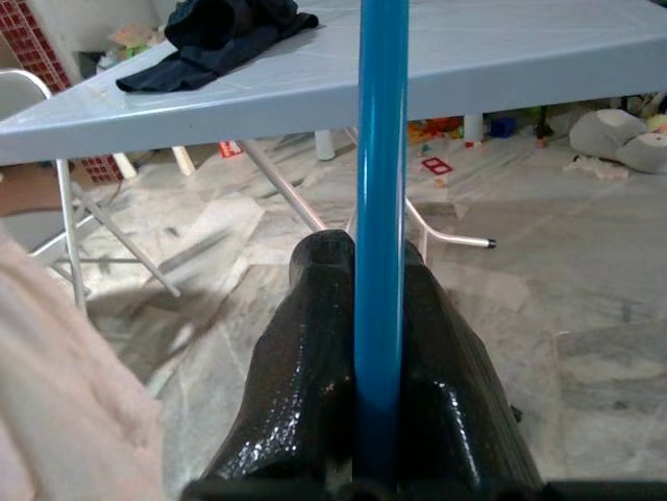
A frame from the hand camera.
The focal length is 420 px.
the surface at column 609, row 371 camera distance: 88.3 centimeters
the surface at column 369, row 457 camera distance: 5.9 centimeters
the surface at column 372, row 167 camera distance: 6.3 centimeters
